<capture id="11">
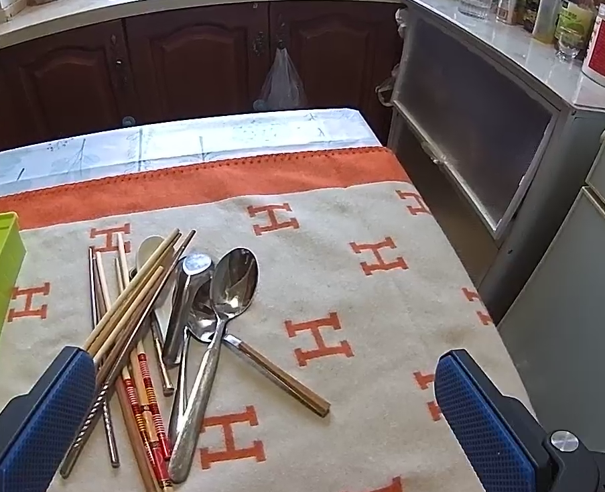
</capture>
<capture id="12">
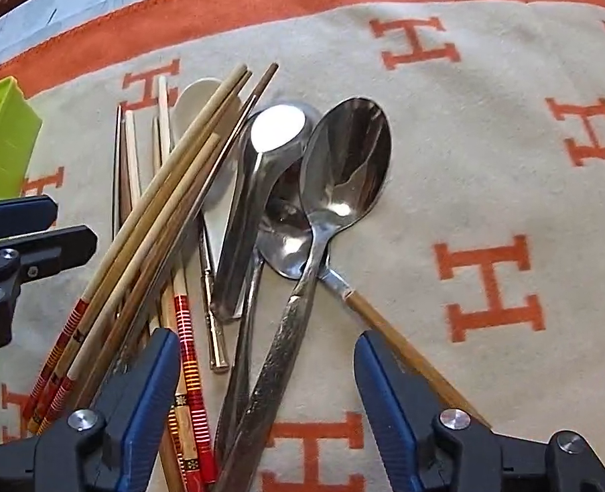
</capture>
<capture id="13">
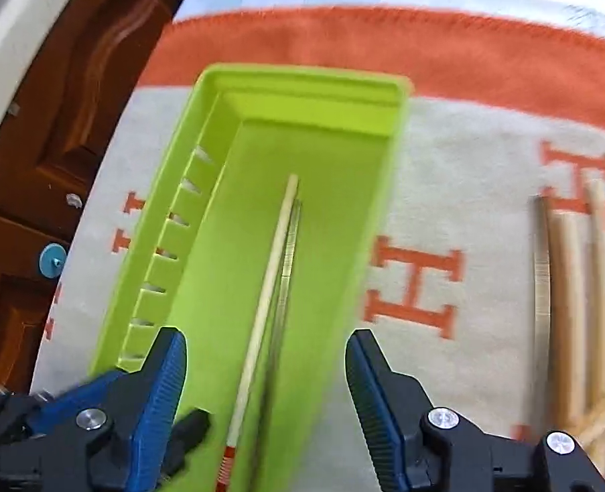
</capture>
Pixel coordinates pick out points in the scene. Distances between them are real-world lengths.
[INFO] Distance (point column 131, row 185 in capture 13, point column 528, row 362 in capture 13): 27.4 cm
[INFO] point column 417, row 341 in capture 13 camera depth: 19.6 cm
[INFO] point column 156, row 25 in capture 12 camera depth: 27.7 cm
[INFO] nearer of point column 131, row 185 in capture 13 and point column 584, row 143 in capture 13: point column 584, row 143 in capture 13
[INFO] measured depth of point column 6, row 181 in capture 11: 47.4 cm
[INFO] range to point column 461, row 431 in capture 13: 7.4 cm
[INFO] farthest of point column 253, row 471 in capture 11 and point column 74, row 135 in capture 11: point column 74, row 135 in capture 11
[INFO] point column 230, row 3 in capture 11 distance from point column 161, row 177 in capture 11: 65.7 cm
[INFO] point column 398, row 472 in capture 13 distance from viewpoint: 6.9 cm
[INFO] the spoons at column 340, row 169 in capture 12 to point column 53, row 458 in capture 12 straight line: 16.2 cm
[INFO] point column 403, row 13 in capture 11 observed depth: 96.9 cm
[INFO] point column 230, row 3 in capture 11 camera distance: 88.2 cm
